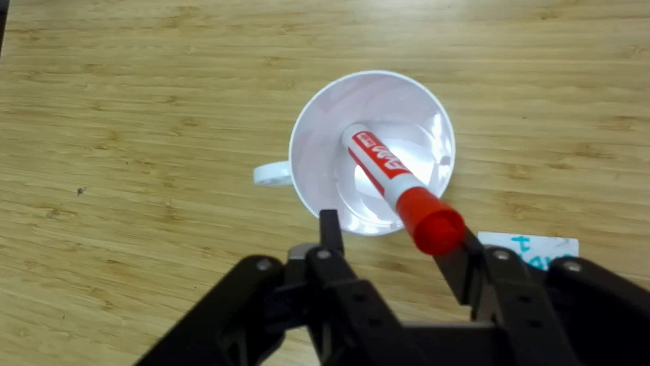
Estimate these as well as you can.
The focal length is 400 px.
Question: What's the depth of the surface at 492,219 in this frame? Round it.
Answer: approximately 0.24 m

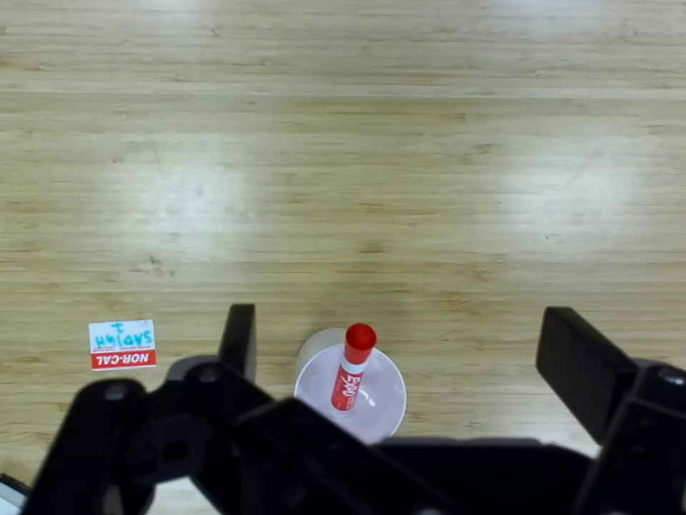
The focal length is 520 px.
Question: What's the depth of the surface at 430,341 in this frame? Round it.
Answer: approximately 0.44 m

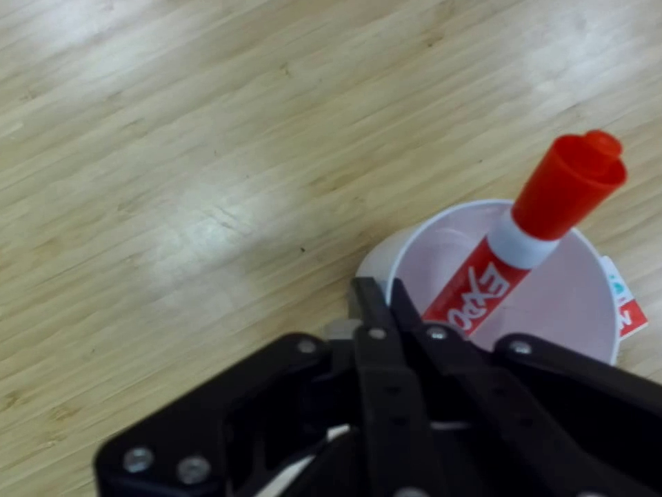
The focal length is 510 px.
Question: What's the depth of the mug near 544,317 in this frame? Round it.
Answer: approximately 0.21 m

